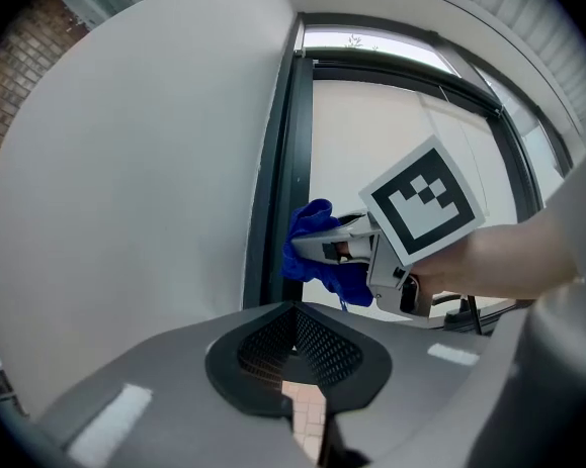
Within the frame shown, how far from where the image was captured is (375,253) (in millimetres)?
111

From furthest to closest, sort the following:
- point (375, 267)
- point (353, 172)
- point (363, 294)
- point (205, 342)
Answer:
point (353, 172) → point (363, 294) → point (375, 267) → point (205, 342)

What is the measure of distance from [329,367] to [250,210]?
0.806 feet

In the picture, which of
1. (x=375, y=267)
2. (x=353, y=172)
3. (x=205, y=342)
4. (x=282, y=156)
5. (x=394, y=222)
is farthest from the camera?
(x=353, y=172)

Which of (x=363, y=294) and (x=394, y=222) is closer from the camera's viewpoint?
(x=394, y=222)

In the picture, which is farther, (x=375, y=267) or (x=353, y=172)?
(x=353, y=172)

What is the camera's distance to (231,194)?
221mm

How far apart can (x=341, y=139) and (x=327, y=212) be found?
11.53 inches

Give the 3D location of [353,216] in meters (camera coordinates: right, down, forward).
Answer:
(0.079, -0.022, 0.190)

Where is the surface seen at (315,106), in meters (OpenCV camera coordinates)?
(0.068, -0.385, 0.379)

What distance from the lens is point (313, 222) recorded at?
0.605 ft

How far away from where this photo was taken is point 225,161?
0.666 ft

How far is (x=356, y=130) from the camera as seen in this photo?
35.2 cm

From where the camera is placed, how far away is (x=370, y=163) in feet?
1.103

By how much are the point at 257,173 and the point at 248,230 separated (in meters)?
0.110

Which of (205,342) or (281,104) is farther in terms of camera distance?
(281,104)

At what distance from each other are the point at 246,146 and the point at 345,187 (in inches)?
9.11

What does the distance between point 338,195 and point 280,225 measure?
0.537 ft

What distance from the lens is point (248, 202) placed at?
0.259m

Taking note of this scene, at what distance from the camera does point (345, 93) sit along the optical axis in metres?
0.373

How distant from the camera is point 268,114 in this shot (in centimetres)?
28.6

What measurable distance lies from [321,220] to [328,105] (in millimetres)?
424

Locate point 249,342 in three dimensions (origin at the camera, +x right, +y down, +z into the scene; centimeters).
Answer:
(-2.1, 5.2, 6.3)
